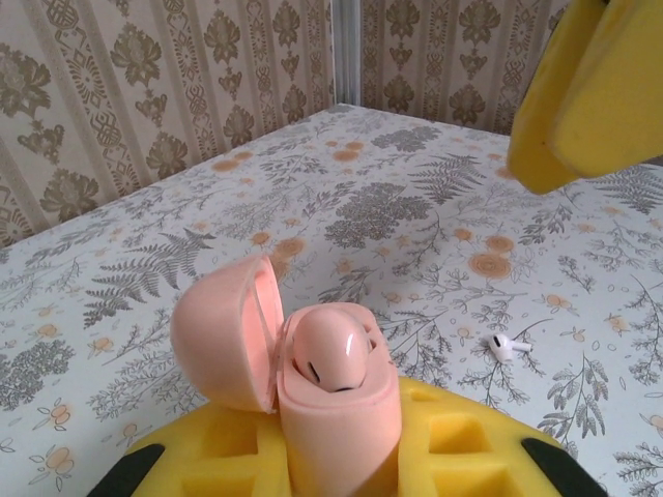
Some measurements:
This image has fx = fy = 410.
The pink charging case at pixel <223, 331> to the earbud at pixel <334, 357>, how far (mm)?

Roughly 17 millimetres

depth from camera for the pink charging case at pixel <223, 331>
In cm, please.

Roughly 5.9 centimetres

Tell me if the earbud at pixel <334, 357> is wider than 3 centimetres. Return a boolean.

False

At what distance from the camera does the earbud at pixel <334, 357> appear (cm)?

Roughly 6.2 centimetres

